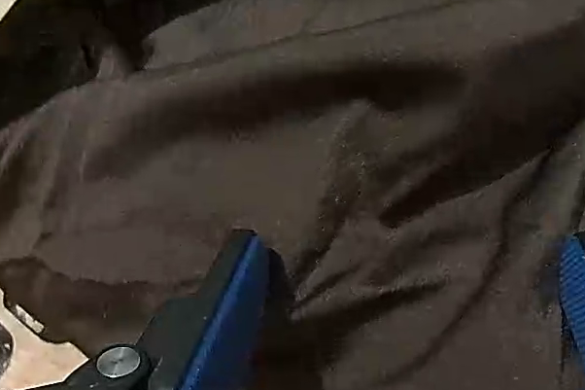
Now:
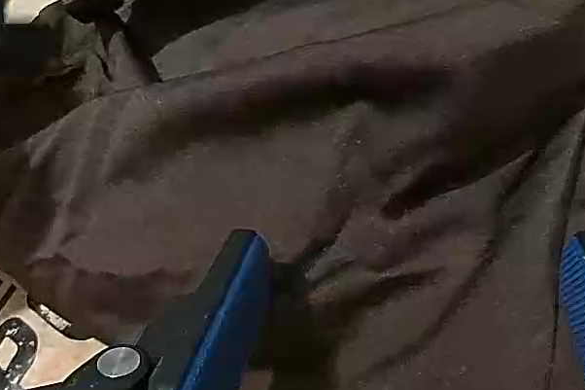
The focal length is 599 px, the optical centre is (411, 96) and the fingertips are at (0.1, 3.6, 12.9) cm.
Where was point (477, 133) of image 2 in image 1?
[484, 134]
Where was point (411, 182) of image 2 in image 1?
[412, 187]
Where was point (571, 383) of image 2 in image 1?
out of view
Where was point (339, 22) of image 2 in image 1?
[337, 11]
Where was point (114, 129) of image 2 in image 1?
[94, 122]
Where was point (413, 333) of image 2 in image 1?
[412, 350]
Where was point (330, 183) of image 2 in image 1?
[325, 186]
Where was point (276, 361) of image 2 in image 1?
[257, 379]
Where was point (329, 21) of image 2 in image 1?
[327, 9]
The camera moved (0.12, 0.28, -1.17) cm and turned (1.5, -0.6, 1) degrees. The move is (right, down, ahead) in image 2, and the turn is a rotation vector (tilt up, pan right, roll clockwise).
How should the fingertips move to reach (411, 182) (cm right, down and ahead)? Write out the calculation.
In image 1: (412, 187)
Lens distortion: small
Corrected for the turn = (412, 187) rotated by (-1.5, 0.6, -1) degrees = (420, 203)
Parallax in y = 203 - 182 = 21 px
Pixels from centre = 203 - 96 = 107 px
Depth = (focal length × move down - pixels from centre × move ahead) / parallax = (599 × 0.28 - 107 × (-1.17)) / 21 = (167.72 - (-125.19)) / 21 = 292.91 / 21 = 13.9 cm
Right of the camera = (x - centre x) × depth / focal length = (411 - 411) × 13.9 / 599 = 0.0 cm
Down from the camera = (y - centre y) × depth / focal length = (182 - 96) × 13.9 / 599 = 2.0 cm
Offset = (right, down, depth) - fingertips = (0.0, 2.0, 13.9) - (0.1, 3.6, 12.9) = (-0.1, -1.6, 1.0) cm
Would the fingertips close on that exact spot? maybe
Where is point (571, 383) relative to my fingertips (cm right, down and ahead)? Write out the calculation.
In image 1: out of view, so can't triangulate
Depth by eye ≈ 11.3 cm
Right of the camera ≈ 3.4 cm
Down from the camera ≈ 6.1 cm
Offset = (right, down, depth) - fingertips = (3.4, 6.1, 11.3) - (0.1, 3.6, 12.9) = (3.3, 2.5, -1.6) cm
Would the fingertips close on that exact spot? no
